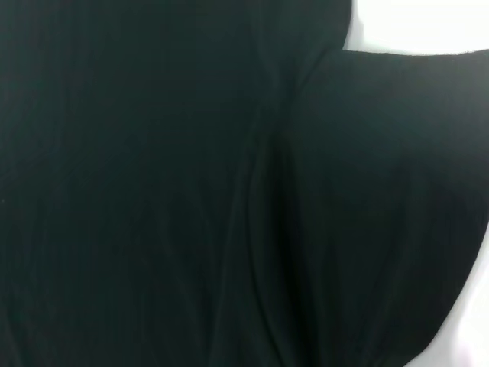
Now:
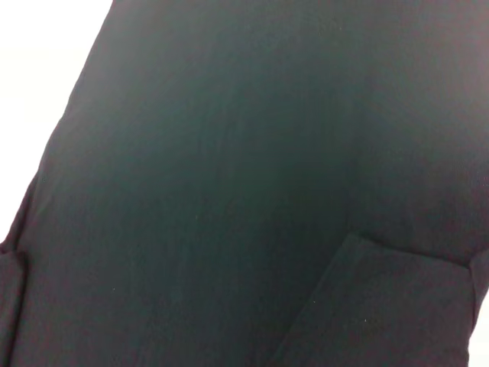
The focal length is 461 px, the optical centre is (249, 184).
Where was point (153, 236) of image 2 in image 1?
[27, 141]
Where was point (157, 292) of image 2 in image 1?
[39, 192]
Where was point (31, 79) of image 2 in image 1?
out of view
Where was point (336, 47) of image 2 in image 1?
out of view
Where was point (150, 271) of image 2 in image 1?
[30, 175]
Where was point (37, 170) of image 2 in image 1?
out of view
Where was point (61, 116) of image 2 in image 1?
out of view
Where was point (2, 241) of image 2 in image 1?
out of view
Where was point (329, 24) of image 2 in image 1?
out of view
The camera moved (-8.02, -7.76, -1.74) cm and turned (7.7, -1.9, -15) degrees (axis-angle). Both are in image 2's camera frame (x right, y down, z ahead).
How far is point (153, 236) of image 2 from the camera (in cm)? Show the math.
Match in image 1: (27, 141)
Lens distortion: small
Without the rotation = (27, 141) rotated by (-7.7, 1.9, 15) degrees = (58, 150)
Shift in x = 58 - 153 = -95 px
Pixels from centre = 58 - 249 = -191 px
Depth = (focal length * move right - pixels from centre * move ahead) / shift = (461 * (-8.02) - (-191) * (-1.74)) / (-95) = (-3697.22 - 332.34) / (-95) = -4029.56 / (-95) = 42.4 cm
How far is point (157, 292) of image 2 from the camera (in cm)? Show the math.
Match in image 1: (39, 192)
Lens distortion: small
Without the rotation = (39, 192) rotated by (-7.7, 1.9, 15) degrees = (53, 201)
Shift in x = 53 - 157 = -104 px
Pixels from centre = 53 - 249 = -196 px
Depth = (focal length * move right - pixels from centre * move ahead) / shift = (461 * (-8.02) - (-196) * (-1.74)) / (-104) = (-3697.22 - 341.04) / (-104) = -4038.26 / (-104) = 38.8 cm
